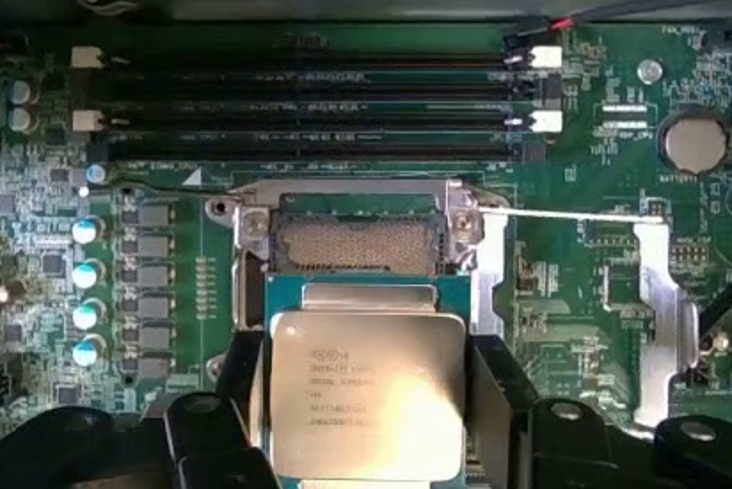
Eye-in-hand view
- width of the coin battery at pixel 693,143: 1 inch
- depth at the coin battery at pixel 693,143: 9 inches
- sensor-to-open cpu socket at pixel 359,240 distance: 9 inches
